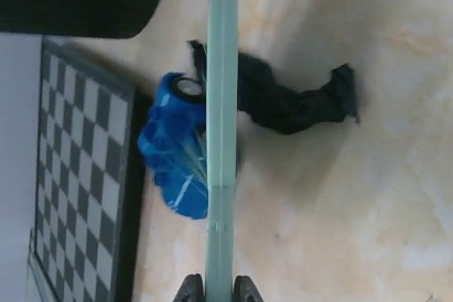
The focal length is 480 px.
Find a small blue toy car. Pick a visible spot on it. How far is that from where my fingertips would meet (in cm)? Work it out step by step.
Where the fingertips would meet: pixel (224, 284), depth: about 14.9 cm
Small blue toy car: pixel (170, 142), depth: about 30.0 cm
Forward = object depth - fingertip depth = 30.0 - 14.9 = 15.1 cm
Right of the fingertips: about -3.8 cm
Down from the fingertips: about -6.8 cm
Distance = sqrt(forward^2 + right^2 + down^2) = sqrt(15.1^2 + (-3.8)^2 + (-6.8)^2) = 17.0 cm
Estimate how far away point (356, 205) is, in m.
0.220
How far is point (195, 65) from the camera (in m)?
0.309
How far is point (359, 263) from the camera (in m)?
0.222
